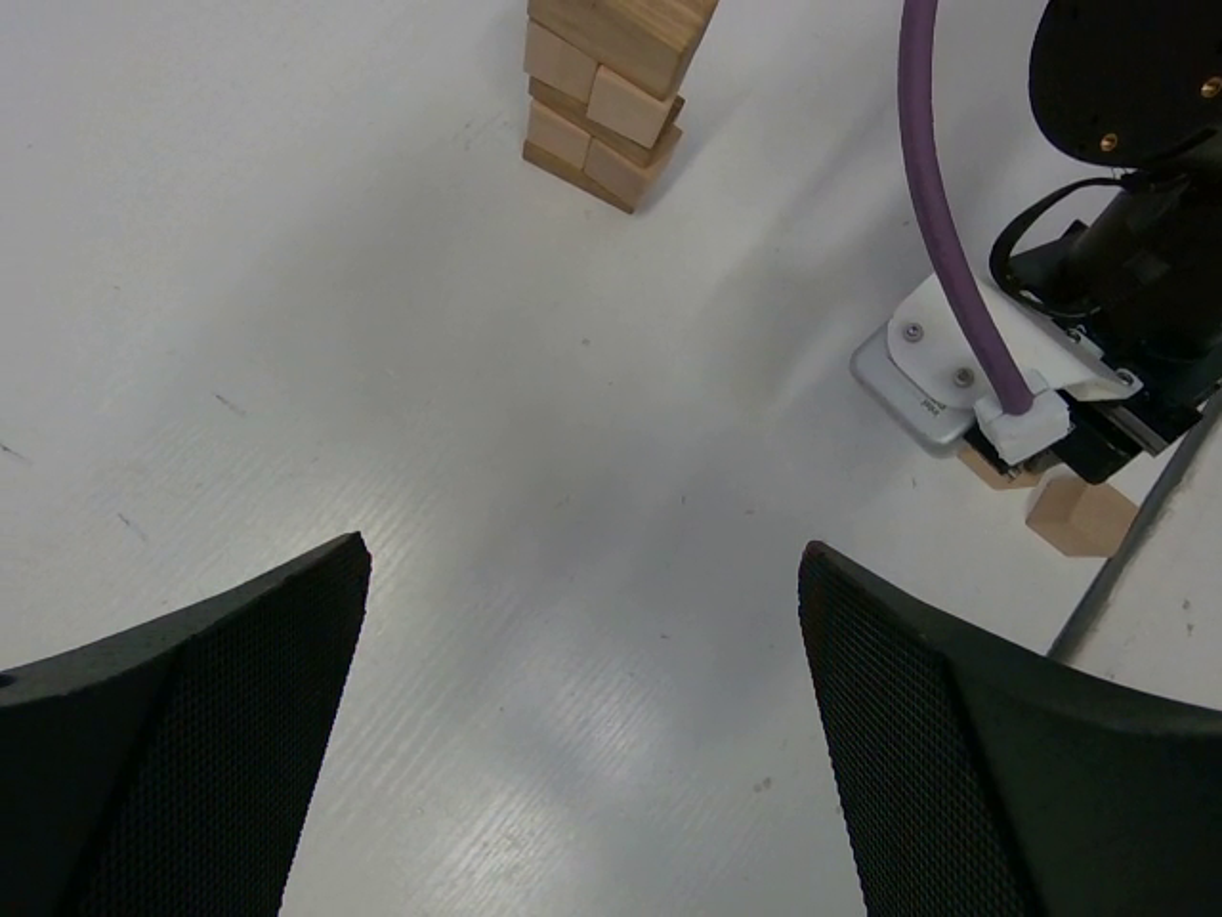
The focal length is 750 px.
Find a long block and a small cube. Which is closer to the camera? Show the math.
Long block: pixel (646, 39), depth ≈ 25.1 cm
Small cube: pixel (625, 109), depth ≈ 28.7 cm
Comparison: 25.1 < 28.7
Closer to the camera: long block
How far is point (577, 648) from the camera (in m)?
0.34
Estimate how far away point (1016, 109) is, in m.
0.41
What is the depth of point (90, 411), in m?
0.32
